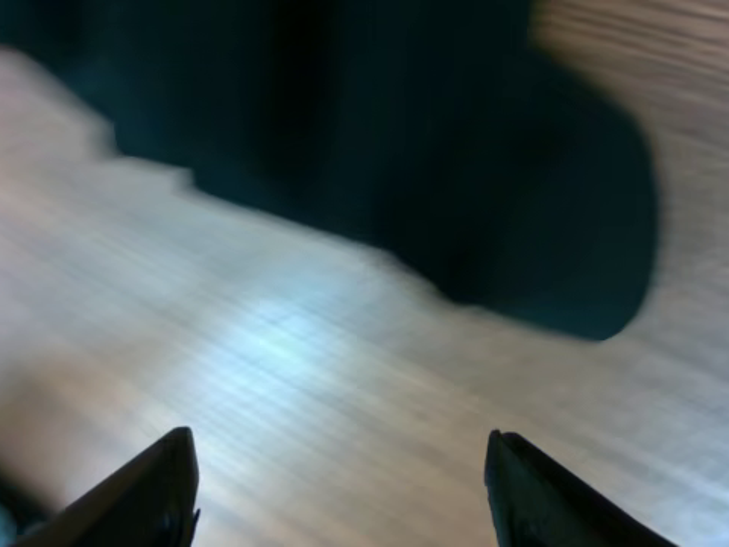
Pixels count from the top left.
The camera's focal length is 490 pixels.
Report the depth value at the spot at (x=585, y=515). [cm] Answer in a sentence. Measured from the camera, the spot at (x=585, y=515) is 6.2 cm away.
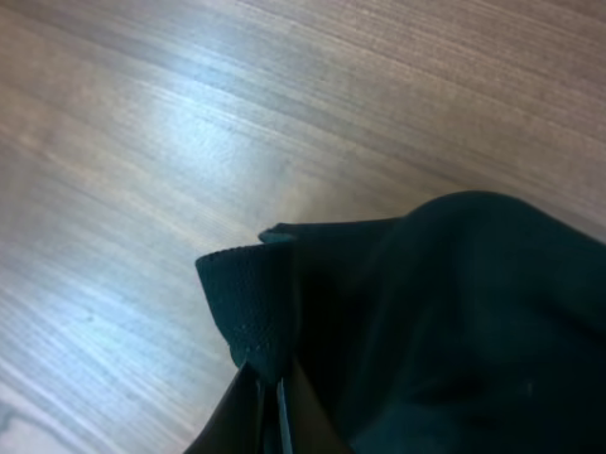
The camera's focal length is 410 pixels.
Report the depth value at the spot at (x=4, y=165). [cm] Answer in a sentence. Measured from the camera, the spot at (x=4, y=165) is 35.5 cm away.
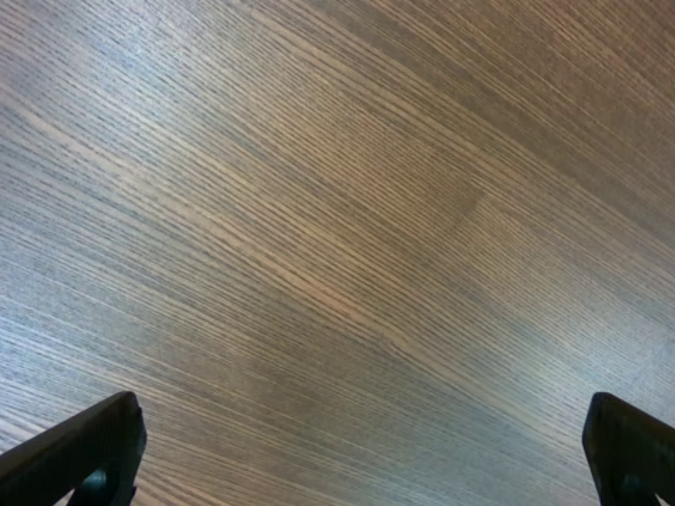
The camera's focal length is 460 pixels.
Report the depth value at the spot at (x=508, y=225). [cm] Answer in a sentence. Measured from the camera, the spot at (x=508, y=225) is 24.6 cm away.
